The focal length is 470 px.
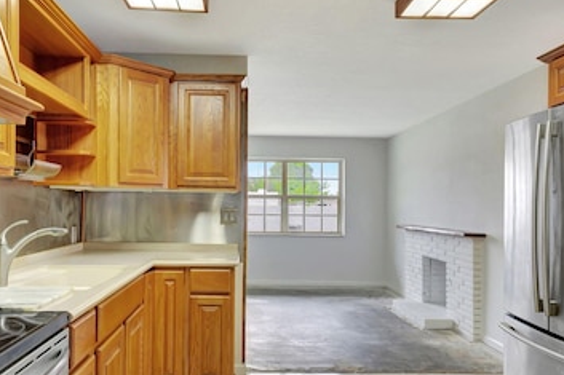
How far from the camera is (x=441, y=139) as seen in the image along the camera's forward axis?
5.92 meters

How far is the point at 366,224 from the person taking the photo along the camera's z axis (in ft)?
26.3

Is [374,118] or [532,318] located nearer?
[532,318]

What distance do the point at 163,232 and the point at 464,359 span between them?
2.79 m

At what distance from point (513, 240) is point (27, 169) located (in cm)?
256

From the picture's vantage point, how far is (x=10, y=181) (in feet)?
8.08

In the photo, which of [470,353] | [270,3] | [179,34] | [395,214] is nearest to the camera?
[270,3]

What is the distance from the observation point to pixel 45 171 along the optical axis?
236 centimetres

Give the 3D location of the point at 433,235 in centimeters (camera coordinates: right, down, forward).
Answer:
(184, 59, 587)

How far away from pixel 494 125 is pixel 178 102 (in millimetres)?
3055

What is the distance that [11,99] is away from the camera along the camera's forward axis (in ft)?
4.66

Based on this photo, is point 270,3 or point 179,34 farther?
point 179,34

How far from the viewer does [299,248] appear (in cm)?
786

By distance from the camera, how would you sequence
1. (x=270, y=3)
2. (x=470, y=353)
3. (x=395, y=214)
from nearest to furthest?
(x=270, y=3), (x=470, y=353), (x=395, y=214)

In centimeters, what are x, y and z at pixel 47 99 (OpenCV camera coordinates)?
(-123, -46, 240)

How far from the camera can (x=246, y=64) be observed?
3.77m

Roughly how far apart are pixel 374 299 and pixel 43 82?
18.9 feet

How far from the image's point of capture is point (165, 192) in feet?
11.9

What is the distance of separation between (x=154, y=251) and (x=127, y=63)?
1.41 meters

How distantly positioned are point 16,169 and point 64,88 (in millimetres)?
929

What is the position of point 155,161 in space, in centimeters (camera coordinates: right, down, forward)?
(-88, -18, 323)

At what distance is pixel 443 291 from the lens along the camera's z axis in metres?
6.18

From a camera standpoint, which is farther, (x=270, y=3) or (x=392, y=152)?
(x=392, y=152)
